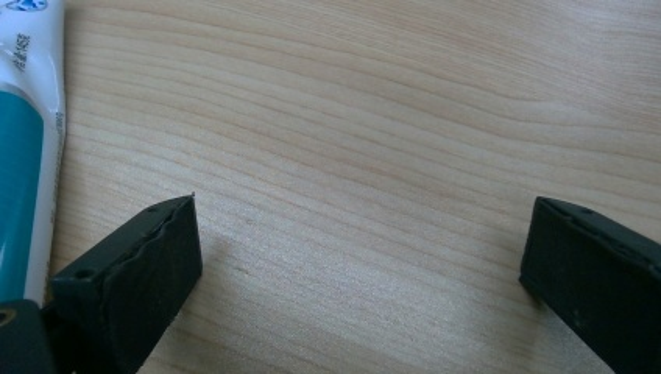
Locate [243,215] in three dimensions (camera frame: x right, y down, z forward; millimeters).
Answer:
(-27, 9, 105)

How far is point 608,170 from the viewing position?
4.39 inches

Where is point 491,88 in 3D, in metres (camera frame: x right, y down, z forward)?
(0.062, -0.038, 0.128)

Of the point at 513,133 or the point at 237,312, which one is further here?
the point at 513,133

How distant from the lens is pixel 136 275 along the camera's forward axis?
6.0 centimetres

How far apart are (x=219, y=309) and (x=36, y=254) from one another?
0.052m

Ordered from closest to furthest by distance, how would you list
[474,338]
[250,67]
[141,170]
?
[474,338]
[141,170]
[250,67]

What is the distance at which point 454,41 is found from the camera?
0.459 ft

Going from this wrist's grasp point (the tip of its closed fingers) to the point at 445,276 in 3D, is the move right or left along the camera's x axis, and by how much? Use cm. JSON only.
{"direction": "right", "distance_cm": 2.4}

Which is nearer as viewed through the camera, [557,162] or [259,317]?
[259,317]

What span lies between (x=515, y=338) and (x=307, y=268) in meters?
0.059

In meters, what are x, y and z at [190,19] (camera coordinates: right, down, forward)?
(-0.060, -0.073, 0.147)

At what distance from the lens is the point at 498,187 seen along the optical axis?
0.109m

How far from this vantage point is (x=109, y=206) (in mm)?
105

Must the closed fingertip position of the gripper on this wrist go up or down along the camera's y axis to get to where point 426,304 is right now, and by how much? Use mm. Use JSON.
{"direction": "down", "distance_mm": 26}

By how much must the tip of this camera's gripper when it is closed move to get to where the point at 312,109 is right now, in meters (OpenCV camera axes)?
(-0.015, -0.034, 0.011)

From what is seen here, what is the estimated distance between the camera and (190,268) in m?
0.082

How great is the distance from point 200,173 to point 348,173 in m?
0.049

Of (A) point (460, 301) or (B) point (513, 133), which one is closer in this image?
(A) point (460, 301)

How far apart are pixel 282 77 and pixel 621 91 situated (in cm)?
12.9

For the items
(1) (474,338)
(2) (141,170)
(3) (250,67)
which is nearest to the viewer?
(1) (474,338)

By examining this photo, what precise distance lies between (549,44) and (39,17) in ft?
0.658

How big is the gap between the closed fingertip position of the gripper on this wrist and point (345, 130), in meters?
0.027

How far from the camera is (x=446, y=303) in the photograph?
3.69 inches

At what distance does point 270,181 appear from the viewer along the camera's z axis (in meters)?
0.110

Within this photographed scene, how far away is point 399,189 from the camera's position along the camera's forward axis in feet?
0.358

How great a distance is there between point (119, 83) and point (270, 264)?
0.094 meters
